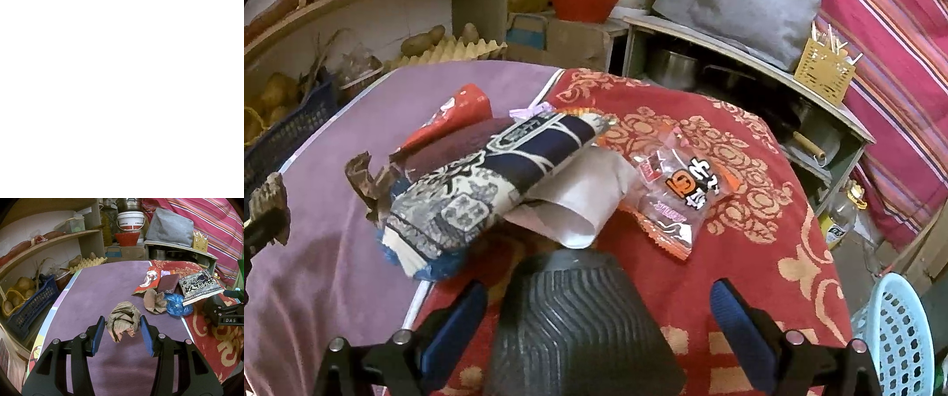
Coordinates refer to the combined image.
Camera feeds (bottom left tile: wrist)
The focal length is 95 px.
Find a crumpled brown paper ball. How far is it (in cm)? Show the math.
Position in the image: (124, 320)
Edges: (107, 329), (140, 313)
Span in pixels = sqrt((140 - 107)^2 + (329 - 313)^2) = 37 px
Actual span ≈ 4.7 cm
Distance = focal length * actual span / span in pixels = 95 * 4.7 / 37 = 12.1 cm
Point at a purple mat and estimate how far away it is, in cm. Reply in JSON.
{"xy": [97, 292], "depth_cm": 28.4}
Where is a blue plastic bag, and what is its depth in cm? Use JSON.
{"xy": [177, 306], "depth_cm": 16.9}
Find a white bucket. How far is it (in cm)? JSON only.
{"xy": [130, 221], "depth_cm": 73.4}
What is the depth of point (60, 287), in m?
0.45
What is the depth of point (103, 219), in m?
0.68
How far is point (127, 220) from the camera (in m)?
0.73
